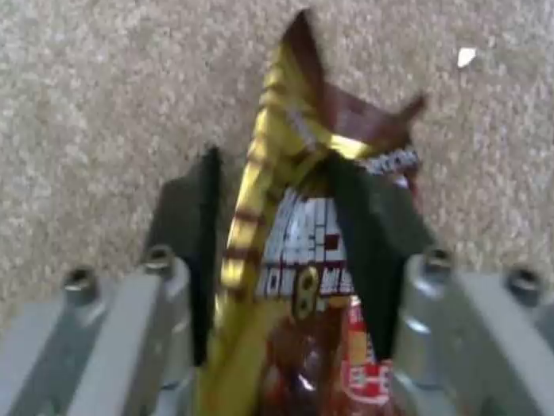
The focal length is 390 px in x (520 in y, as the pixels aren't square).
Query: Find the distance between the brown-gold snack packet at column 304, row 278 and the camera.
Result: around 11.5 centimeters
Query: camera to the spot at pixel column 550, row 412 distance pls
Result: around 5.7 centimeters
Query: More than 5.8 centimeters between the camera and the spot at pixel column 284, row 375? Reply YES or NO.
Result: YES
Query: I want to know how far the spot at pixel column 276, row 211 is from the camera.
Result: around 11.3 centimeters
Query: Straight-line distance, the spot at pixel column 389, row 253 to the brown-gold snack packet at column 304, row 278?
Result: around 3.4 centimeters
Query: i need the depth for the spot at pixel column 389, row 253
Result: around 8.7 centimeters
